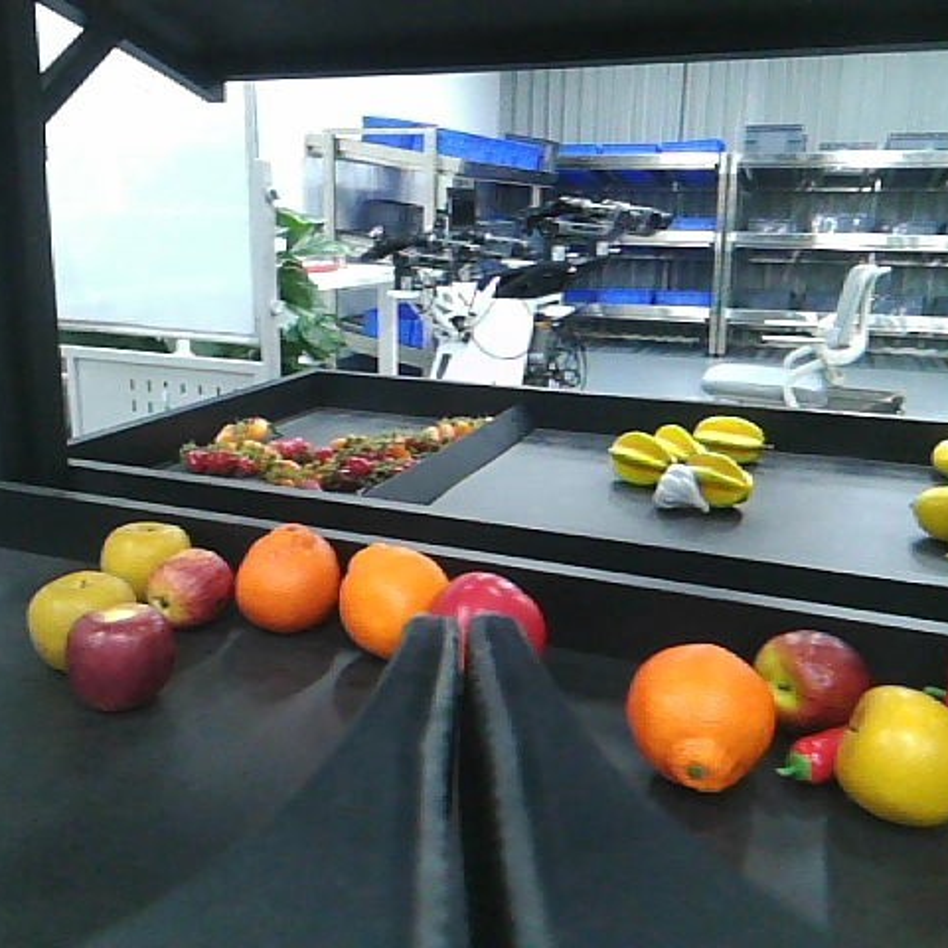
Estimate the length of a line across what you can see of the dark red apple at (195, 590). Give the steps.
True span ≈ 6.5 cm
Endpoints: (166, 561), (217, 612)
Span in the image = √((217 − 166)² + (612 − 561)²) = 72 px
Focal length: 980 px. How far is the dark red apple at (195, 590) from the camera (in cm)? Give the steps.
Depth = focal length × true span ÷ span in the image = 980 × 6.5 ÷ 72 = 88.5 cm
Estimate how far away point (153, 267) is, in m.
1.797
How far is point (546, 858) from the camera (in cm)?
6.9
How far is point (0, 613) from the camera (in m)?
0.912
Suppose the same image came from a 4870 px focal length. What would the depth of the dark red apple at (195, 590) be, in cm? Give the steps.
Depth = focal length × true span ÷ span in the image = 4870 × 6.5 ÷ 72 = 439.7 cm
